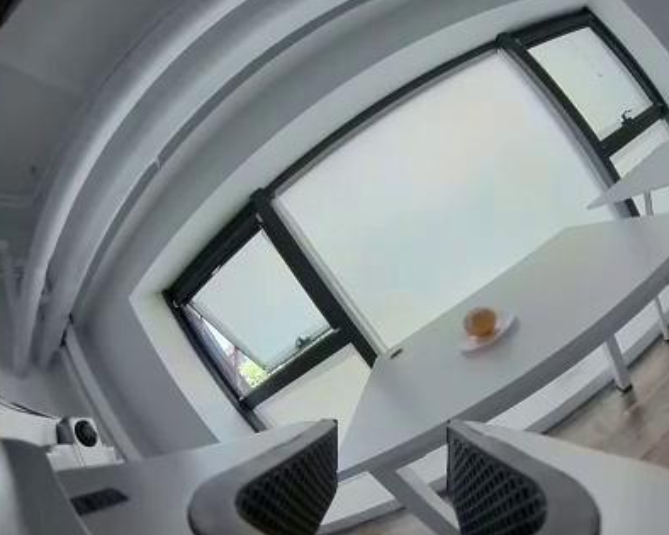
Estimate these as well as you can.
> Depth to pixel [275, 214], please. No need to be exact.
The camera is 1.4m from pixel [275, 214].
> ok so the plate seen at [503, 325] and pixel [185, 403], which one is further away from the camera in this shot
Pixel [185, 403] is more distant.
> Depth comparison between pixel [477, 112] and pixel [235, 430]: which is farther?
Pixel [235, 430] lies farther out.
